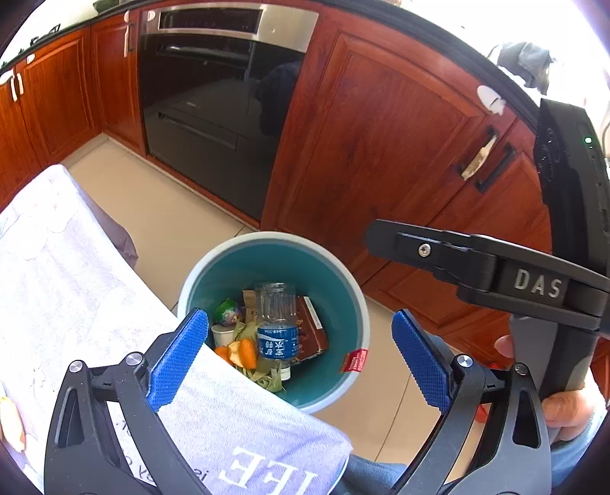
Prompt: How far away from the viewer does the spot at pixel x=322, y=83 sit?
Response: approximately 0.345 metres

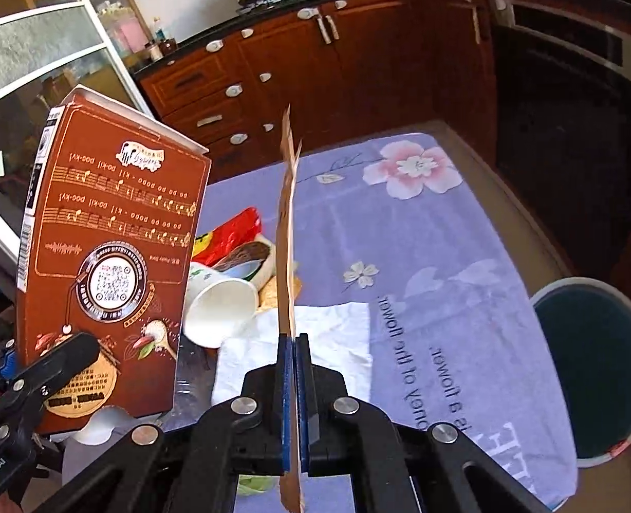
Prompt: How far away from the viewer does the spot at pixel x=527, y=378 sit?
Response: approximately 0.219 metres

